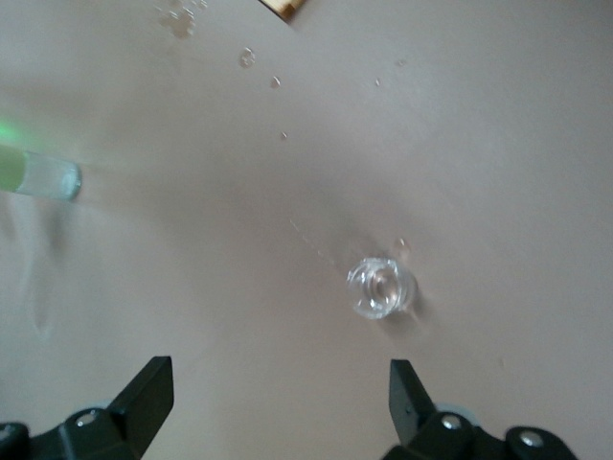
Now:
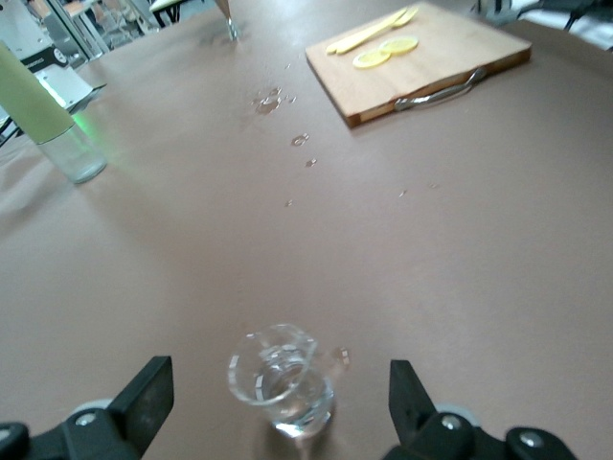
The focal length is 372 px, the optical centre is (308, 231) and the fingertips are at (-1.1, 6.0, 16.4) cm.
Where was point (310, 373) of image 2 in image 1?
[392, 270]
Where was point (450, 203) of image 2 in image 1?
[423, 76]
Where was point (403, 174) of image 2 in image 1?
[368, 60]
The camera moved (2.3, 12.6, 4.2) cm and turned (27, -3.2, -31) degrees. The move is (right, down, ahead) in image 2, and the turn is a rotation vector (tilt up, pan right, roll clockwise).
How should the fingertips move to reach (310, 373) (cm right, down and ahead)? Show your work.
Same point in image 1: (392, 270)
Lens distortion: small
Without the rotation = (392, 270) rotated by (-27, 3.2, 31) degrees = (340, 522)
Shift in y = 522 - 373 = 149 px
Pixels from centre = 522 - 231 = 291 px
Depth = (focal length * move down - pixels from centre * move ahead) / shift = (372 * 12.6 - 291 * 4.2) / 149 = (4687.2 - 1222.2) / 149 = 3465 / 149 = 23.3 cm
Right of the camera = (x - centre x) * depth / focal length = (310 - 308) * 23.3 / 372 = 0.1 cm
Down from the camera = (y - centre y) * depth / focal length = (373 - 231) * 23.3 / 372 = 8.9 cm
From the fingertips = (right, down, depth) - fingertips = (0.1, 8.9, 23.3) - (-1.1, 6.0, 16.4) = (1.2, 2.9, 6.9) cm
Between the fingers? no
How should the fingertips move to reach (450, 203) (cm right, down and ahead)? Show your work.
Same point in image 1: (423, 76)
Lens distortion: small
Without the rotation = (423, 76) rotated by (-27, 3.2, 31) degrees = (457, 334)
Shift in y = 334 - 203 = 131 px
Pixels from centre = 334 - 231 = 103 px
Depth = (focal length * move down - pixels from centre * move ahead) / shift = (372 * 12.6 - 103 * 4.2) / 131 = (4687.2 - 432.6) / 131 = 4254.6 / 131 = 32.5 cm
Right of the camera = (x - centre x) * depth / focal length = (450 - 308) * 32.5 / 372 = 12.4 cm
Down from the camera = (y - centre y) * depth / focal length = (203 - 231) * 32.5 / 372 = -2.4 cm
From the fingertips = (right, down, depth) - fingertips = (12.4, -2.4, 32.5) - (-1.1, 6.0, 16.4) = (13.5, -8.4, 16.1) cm
Between the fingers? no
